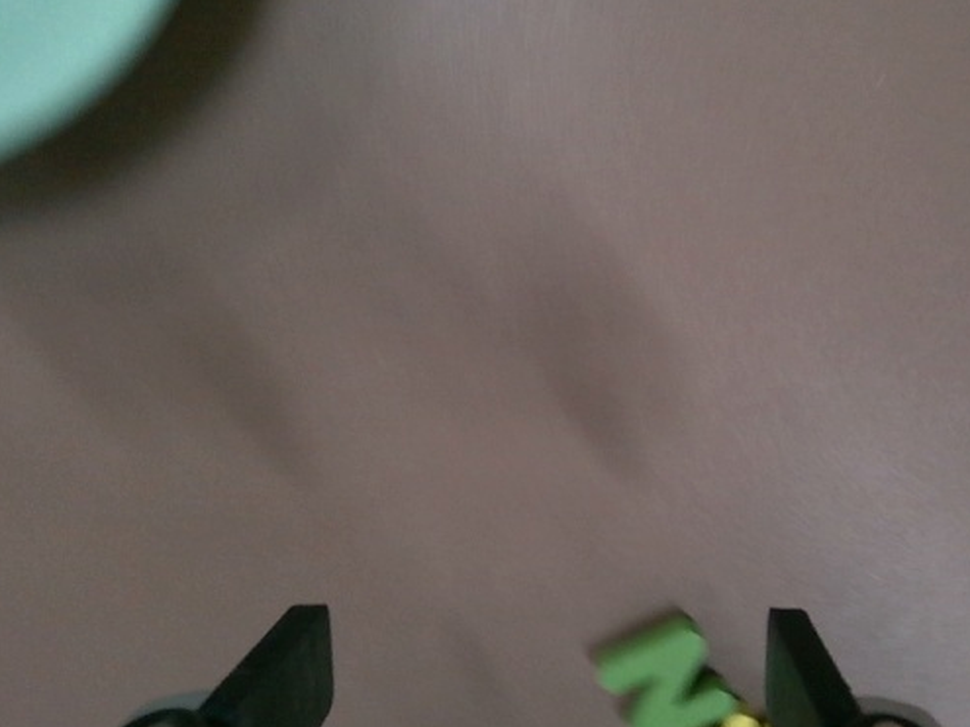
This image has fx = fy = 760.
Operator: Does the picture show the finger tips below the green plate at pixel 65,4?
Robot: Yes.
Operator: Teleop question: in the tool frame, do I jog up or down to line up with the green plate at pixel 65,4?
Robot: Go up.
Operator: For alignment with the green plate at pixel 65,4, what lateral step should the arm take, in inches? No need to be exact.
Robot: Probably 5 inches left.
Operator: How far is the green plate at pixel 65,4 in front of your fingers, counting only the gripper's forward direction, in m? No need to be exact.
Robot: 0.03 metres.
